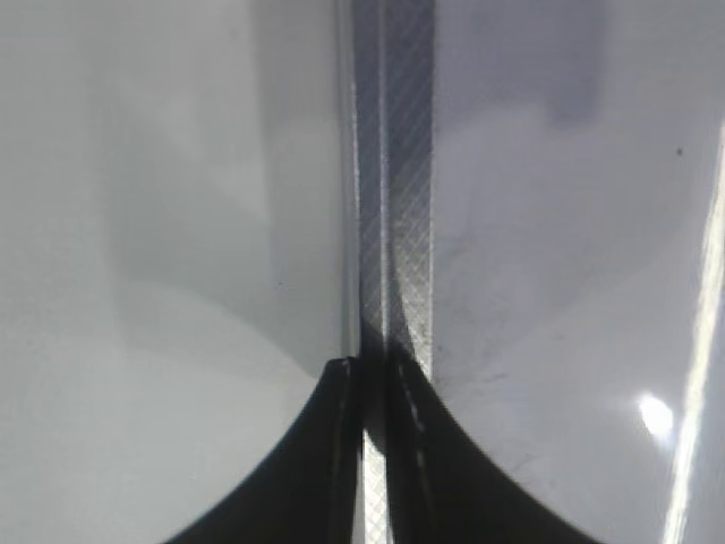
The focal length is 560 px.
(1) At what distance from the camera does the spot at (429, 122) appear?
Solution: 10.6 centimetres
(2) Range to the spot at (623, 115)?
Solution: 11.2 centimetres
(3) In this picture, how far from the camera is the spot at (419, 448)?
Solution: 8.3 centimetres
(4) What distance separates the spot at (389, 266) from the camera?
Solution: 11.4 centimetres
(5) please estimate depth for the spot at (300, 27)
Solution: 10.1 centimetres
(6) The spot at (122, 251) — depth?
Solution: 12.0 centimetres
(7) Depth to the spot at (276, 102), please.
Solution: 10.5 centimetres
